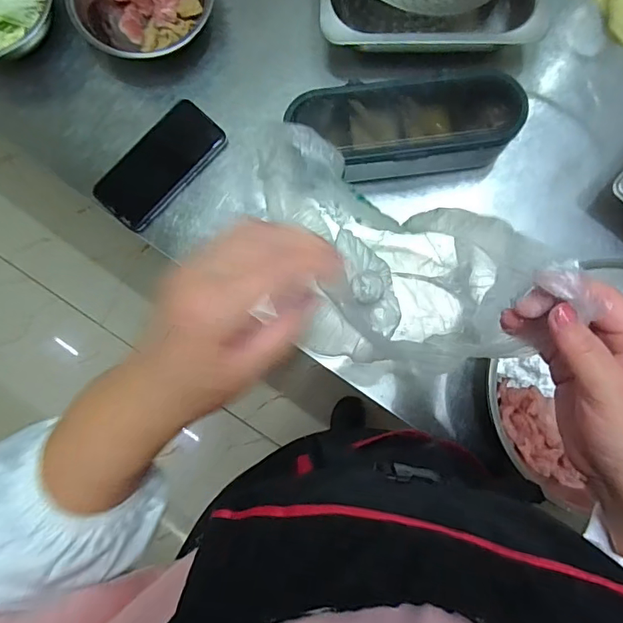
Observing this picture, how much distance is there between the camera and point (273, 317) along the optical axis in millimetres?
252

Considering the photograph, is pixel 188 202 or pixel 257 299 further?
pixel 188 202

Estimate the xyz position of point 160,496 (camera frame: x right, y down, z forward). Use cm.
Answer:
(-9.9, 12.2, 33.0)

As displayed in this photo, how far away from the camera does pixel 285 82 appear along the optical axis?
0.596 meters

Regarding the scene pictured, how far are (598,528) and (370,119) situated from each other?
430 mm

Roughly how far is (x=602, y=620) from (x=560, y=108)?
56.6cm

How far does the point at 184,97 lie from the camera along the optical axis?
603 mm

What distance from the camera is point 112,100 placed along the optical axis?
0.619 meters

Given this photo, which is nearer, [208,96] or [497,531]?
[497,531]

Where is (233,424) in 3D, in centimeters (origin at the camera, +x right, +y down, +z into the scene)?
(-20.4, 30.0, 131.0)

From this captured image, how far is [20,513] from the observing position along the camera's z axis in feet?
0.874

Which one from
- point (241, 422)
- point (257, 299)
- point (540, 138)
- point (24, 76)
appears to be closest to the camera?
point (257, 299)

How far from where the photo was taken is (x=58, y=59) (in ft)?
2.026

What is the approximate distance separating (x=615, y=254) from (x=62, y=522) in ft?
1.988

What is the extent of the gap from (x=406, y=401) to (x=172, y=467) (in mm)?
924

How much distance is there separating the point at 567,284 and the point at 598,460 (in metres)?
0.100

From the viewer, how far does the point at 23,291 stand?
4.509 feet

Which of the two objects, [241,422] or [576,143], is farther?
[241,422]

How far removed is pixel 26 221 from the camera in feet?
4.824

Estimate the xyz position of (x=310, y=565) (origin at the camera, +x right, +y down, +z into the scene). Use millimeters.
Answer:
(0, 112, 217)

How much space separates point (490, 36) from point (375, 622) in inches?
23.51

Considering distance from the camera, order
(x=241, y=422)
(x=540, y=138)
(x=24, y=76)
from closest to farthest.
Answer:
(x=540, y=138), (x=24, y=76), (x=241, y=422)

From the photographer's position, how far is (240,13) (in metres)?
0.611
